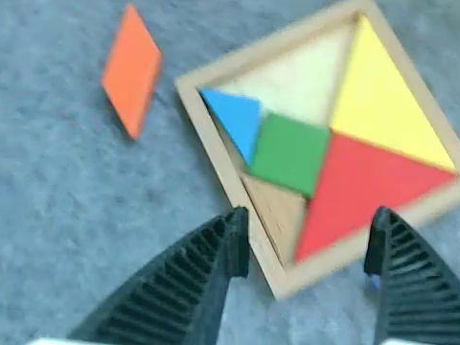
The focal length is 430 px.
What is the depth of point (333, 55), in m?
0.24
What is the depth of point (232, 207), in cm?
22.3
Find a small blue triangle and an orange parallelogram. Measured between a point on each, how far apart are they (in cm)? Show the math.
Small blue triangle: at (238, 118), depth ~ 22.6 cm
Orange parallelogram: at (131, 71), depth ~ 22.9 cm
Difference across the image ~ 6.2 cm
Depth difference = 22.9 - 22.6 = 0.3 cm
Distance = sqrt(difference across the image**2 + depth difference**2) = sqrt(6.2**2 + 0.3**2) = 6.2 cm
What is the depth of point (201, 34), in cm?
24.5
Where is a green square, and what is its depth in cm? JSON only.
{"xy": [290, 153], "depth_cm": 22.1}
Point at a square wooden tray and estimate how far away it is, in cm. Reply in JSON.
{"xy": [274, 40], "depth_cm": 23.7}
